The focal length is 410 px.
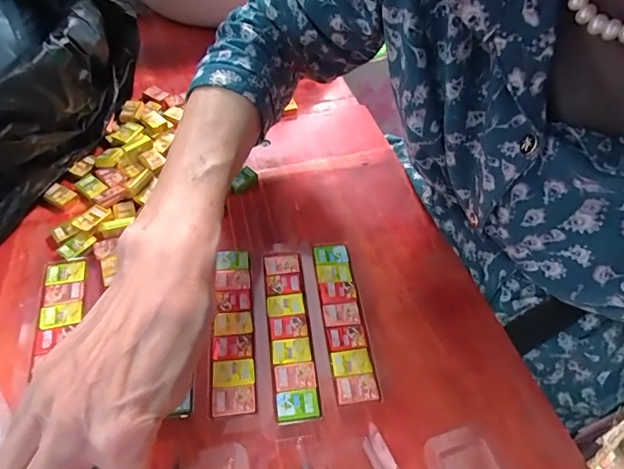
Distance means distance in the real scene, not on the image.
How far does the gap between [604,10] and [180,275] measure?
0.22 metres

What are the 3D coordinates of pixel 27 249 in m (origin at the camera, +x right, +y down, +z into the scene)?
(-0.219, 0.012, 0.319)

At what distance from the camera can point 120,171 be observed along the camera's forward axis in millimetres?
364

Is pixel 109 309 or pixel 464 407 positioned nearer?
pixel 109 309

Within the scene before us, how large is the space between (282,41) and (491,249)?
21.8 centimetres

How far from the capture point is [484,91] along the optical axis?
251mm

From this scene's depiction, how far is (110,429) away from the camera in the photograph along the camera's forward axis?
0.17 metres

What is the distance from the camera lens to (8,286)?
0.982 ft

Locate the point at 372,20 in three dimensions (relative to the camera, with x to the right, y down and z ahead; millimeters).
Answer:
(39, -137, 265)

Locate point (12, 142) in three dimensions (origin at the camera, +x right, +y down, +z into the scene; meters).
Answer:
(-0.208, -0.064, 0.287)

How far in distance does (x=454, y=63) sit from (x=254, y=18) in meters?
0.14

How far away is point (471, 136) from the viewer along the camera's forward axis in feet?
0.89

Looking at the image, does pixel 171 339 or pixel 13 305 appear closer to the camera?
pixel 171 339

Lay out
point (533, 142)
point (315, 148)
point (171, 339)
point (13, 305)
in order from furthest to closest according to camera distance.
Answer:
point (315, 148) > point (13, 305) > point (533, 142) > point (171, 339)

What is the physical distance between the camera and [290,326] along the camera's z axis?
0.28 metres

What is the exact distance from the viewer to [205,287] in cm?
20.8

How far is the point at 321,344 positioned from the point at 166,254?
0.12m

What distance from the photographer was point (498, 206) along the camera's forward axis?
256 millimetres

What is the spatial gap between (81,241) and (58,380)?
16.0 cm

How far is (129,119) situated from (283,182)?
163 mm

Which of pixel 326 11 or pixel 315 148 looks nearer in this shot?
pixel 326 11

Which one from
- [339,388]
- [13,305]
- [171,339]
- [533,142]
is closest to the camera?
[171,339]

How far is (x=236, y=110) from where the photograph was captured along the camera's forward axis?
268 millimetres
